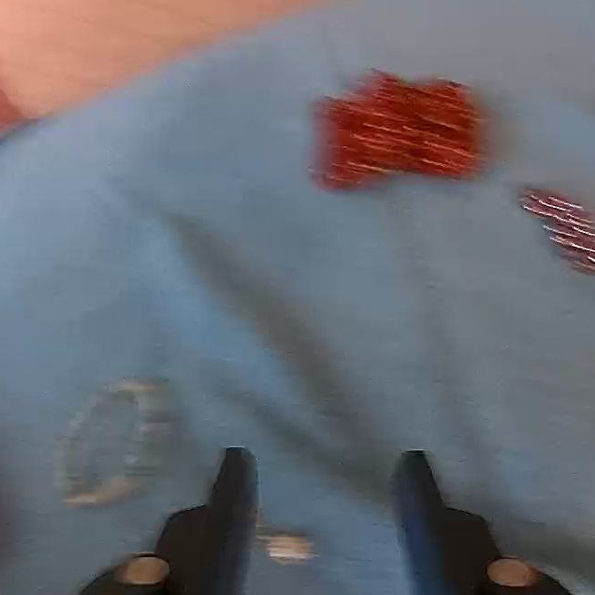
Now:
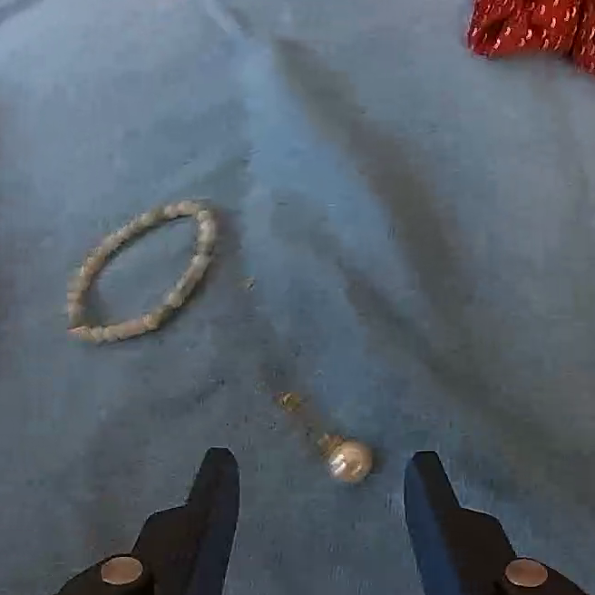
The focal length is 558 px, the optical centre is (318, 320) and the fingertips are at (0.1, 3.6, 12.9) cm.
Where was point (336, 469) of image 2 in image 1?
[285, 559]
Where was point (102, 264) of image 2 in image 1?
[75, 443]
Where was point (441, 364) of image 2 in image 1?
[347, 467]
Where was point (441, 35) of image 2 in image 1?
[299, 180]
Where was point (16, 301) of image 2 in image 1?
[17, 486]
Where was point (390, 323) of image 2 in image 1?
[303, 444]
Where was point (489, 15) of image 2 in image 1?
[332, 154]
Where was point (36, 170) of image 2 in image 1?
[1, 371]
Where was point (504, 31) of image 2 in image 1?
[346, 164]
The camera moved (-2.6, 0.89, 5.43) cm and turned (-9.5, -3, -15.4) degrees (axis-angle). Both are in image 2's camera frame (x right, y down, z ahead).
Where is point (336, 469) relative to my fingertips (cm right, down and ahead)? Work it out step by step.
In image 1: (285, 559)
Lens distortion: too large to triangulate
Depth ≈ 15.3 cm
Right of the camera = (x - centre x) × depth / focal length = (336 - 318) × 15.3 / 558 = 0.5 cm
Down from the camera = (y - centre y) × depth / focal length = (469 - 320) × 15.3 / 558 = 4.1 cm
From the fingertips = (right, down, depth) - fingertips = (0.5, 4.1, 15.3) - (0.1, 3.6, 12.9) = (0.4, 0.5, 2.4) cm
If I closed now, would that point be between the fingertips? no
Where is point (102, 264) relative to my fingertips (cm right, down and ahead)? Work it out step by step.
In image 1: (75, 443)
Lens distortion: too large to triangulate
Depth ≈ 21.0 cm
Right of the camera ≈ -8.6 cm
Down from the camera ≈ -2.2 cm
From the fingertips = (right, down, depth) - fingertips = (-8.6, -2.2, 21.0) - (0.1, 3.6, 12.9) = (-8.7, -5.8, 8.1) cm
If I closed now, would that point be between the fingertips? no
